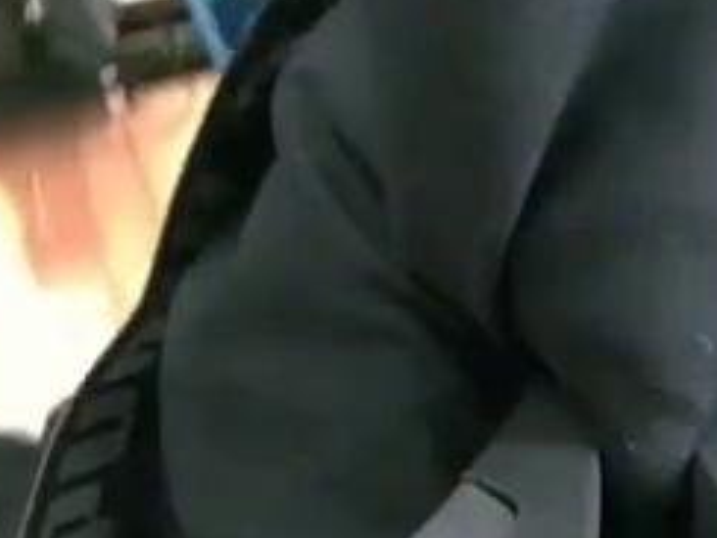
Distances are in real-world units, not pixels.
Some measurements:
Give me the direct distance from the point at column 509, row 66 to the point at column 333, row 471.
~0.054 metres
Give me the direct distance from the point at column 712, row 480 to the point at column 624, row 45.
~0.048 metres
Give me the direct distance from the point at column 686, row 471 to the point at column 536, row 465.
~0.013 metres
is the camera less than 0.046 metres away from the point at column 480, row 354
no
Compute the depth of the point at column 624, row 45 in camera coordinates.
~0.096 metres
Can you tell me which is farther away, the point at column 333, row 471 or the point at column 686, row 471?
the point at column 333, row 471
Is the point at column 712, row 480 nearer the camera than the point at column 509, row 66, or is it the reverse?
the point at column 712, row 480
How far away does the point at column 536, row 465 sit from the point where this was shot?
~0.075 metres
